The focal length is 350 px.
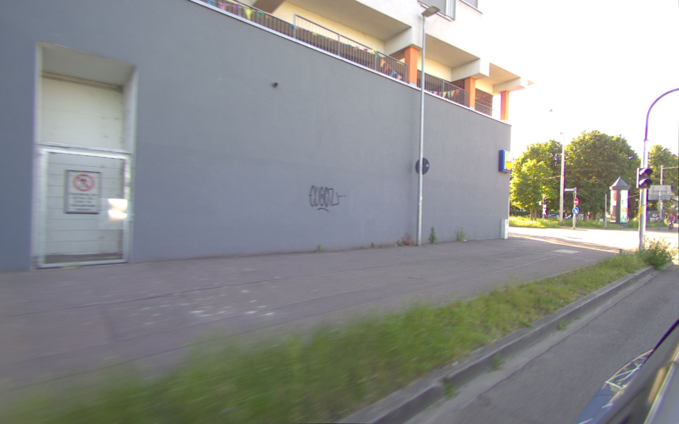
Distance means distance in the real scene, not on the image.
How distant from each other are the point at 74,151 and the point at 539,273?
9.73m

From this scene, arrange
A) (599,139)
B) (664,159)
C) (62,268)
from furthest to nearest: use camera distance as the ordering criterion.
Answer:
(664,159)
(599,139)
(62,268)

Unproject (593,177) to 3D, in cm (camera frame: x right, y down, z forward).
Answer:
(3511, -390, 4761)

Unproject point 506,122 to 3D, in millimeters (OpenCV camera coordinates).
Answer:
(8514, -4095, 17452)

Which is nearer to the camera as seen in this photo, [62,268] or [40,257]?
[62,268]

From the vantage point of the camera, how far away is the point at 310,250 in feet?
32.5

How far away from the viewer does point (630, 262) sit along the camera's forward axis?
29.2 ft

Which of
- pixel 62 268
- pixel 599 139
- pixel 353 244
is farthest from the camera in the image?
pixel 599 139

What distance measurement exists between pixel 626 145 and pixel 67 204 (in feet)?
212

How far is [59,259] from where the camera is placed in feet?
22.3

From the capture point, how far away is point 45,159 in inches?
305

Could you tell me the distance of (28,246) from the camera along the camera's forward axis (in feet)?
20.0

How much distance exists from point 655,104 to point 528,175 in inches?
1448

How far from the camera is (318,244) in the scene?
1003 cm

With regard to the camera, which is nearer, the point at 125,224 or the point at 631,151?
the point at 125,224

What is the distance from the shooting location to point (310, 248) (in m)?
9.91

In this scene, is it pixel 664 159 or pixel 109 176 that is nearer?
pixel 109 176

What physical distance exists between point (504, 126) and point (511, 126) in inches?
29.1

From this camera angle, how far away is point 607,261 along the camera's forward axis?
9504mm

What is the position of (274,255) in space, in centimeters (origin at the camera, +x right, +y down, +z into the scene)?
(-149, 114, 862)

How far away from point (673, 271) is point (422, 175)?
7309 mm

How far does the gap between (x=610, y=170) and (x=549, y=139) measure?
1557 cm

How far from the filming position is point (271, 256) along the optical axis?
333 inches
